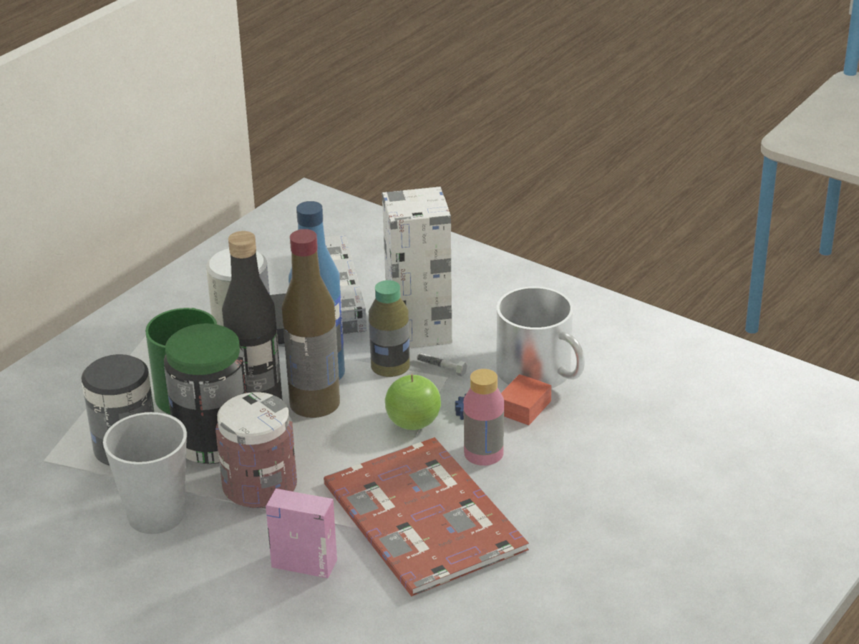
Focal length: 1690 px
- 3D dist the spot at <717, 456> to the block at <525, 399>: 0.23 meters
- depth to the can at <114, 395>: 1.84 meters
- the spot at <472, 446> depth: 1.89 meters
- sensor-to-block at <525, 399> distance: 1.95 meters
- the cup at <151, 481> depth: 1.76 meters
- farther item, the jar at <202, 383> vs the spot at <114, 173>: the spot at <114, 173>
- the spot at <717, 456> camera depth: 1.90 meters
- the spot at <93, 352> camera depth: 2.09 meters
